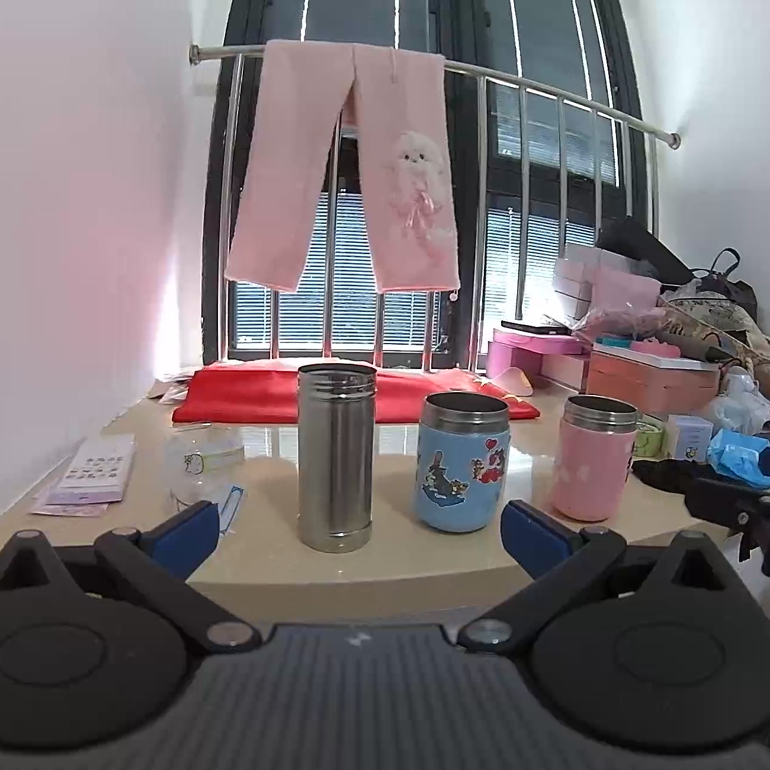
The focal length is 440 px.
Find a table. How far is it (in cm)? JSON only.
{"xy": [67, 521], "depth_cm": 34.8}
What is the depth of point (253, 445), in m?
0.594
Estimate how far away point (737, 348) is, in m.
0.706
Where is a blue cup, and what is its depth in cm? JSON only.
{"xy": [461, 465], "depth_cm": 35.5}
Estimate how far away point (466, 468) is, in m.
0.355
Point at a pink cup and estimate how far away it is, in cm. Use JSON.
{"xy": [594, 459], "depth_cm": 37.4}
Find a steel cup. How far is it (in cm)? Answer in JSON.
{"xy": [336, 456], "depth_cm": 33.5}
